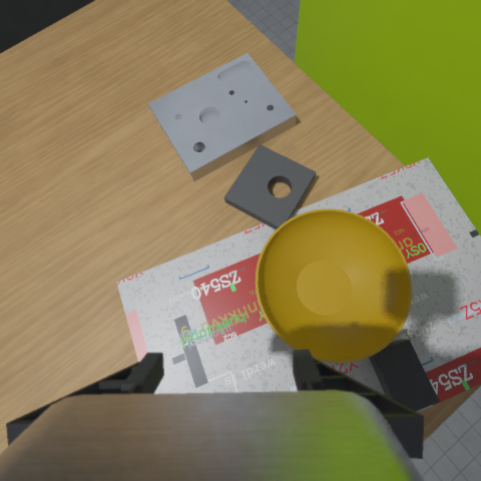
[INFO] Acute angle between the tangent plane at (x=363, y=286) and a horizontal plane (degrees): 34
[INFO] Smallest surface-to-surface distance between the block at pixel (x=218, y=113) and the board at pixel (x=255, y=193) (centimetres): 0.9
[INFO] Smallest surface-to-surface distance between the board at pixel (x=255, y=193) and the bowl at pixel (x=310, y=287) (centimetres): 1.9
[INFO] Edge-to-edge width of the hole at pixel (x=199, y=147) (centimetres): 1.5
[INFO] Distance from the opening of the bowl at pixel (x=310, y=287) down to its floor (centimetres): 4.7
